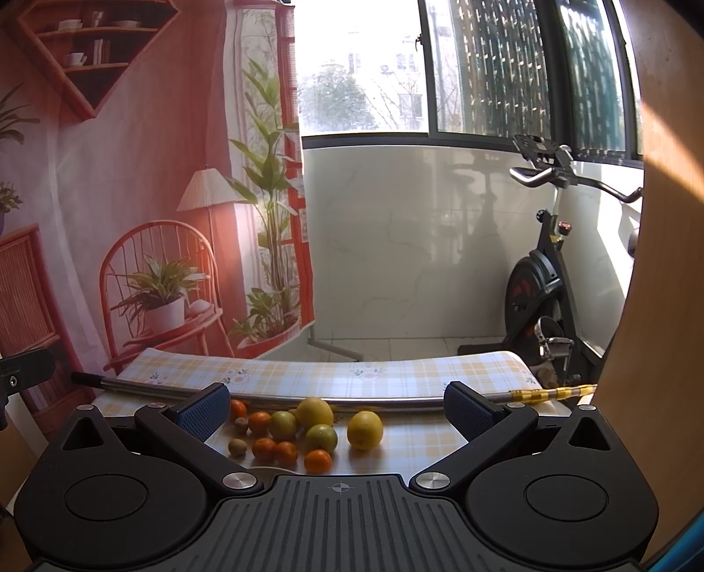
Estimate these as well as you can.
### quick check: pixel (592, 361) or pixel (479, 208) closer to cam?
pixel (592, 361)

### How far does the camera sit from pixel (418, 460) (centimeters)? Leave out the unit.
43.2

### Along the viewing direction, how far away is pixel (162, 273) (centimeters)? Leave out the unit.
86.1

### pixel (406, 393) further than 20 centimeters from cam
yes

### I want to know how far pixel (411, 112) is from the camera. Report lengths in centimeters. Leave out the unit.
135.7

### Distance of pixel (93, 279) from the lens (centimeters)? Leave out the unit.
68.2

